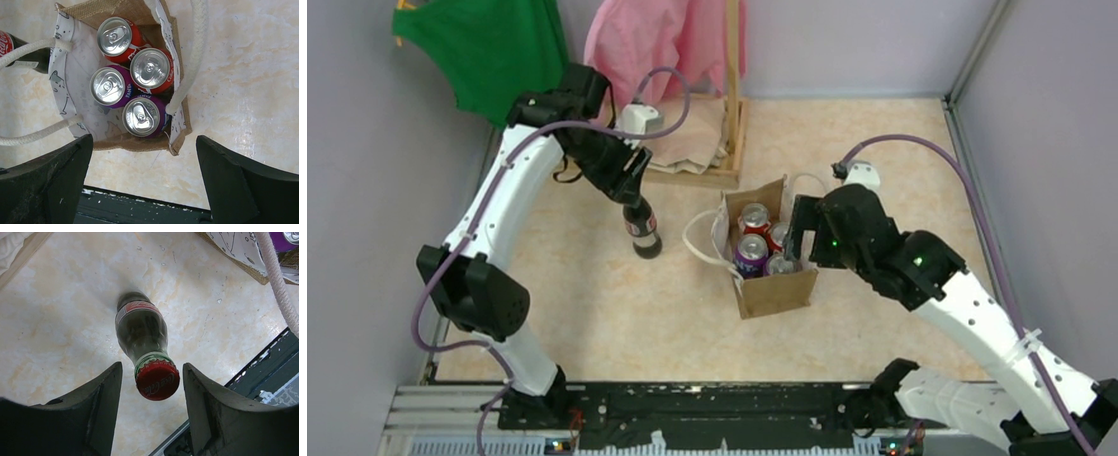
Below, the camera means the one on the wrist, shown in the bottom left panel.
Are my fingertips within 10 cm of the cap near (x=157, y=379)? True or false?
True.

